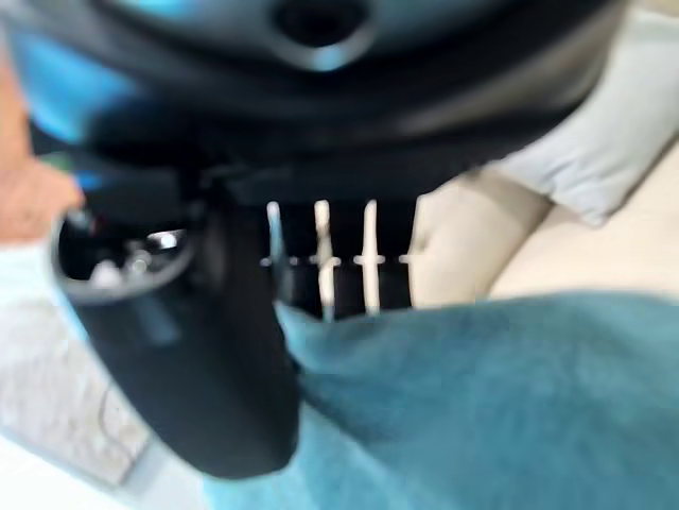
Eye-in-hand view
Question: What's the distance from my viewpoint to the spot at (501, 359) in centimetres? Number only.
Answer: 9.5

Question: What's the distance from my viewpoint to the spot at (223, 294) in centimetres? Number only.
Answer: 6.5

Question: What's the distance from my viewpoint to the spot at (503, 462) in centimetres? Number only.
Answer: 9.1

Question: What's the distance from my viewpoint to the spot at (382, 444) in centimetres? Number only.
Answer: 9.2

Question: What's the distance from my viewpoint to the spot at (457, 375) in centimetres? Number only.
Answer: 9.6

Question: What's the distance from my viewpoint to the spot at (303, 437) in centimetres? Number only.
Answer: 9.4

Question: How far away from the viewer does the spot at (640, 432) sit in centimetres? Number only.
Answer: 8.2

